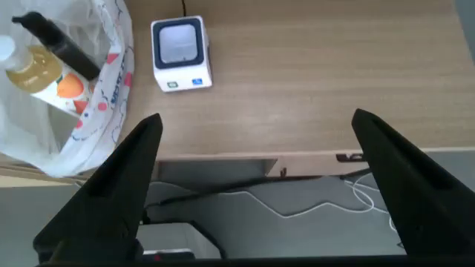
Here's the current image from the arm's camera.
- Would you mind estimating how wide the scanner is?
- Roughly 0.092 meters
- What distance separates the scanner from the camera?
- Roughly 0.410 meters
